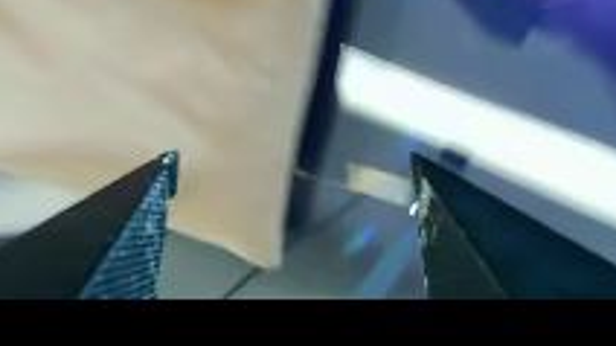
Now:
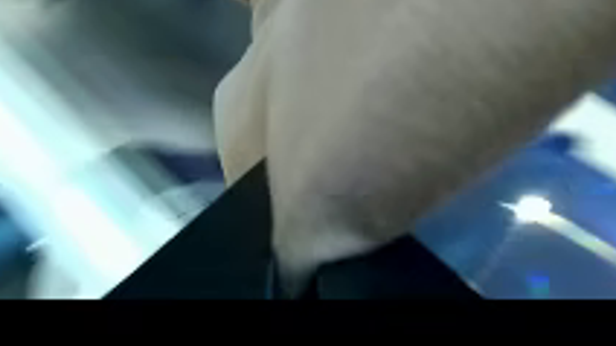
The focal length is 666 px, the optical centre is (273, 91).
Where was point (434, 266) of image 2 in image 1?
on the gripper
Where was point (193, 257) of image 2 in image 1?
on the gripper
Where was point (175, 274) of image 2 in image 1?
on the gripper
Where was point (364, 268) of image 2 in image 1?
on the gripper
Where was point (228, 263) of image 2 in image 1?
on the gripper
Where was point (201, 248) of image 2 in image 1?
on the gripper
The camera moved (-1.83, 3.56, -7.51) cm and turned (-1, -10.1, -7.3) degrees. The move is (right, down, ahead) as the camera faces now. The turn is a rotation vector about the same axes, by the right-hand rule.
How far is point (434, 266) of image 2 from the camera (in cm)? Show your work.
Same point in image 1: it moves with the camera, so can't triangulate
Estimated depth ≈ 10.9 cm
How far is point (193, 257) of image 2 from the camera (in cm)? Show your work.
Same point in image 1: it moves with the camera, so can't triangulate
Estimated depth ≈ 11.0 cm
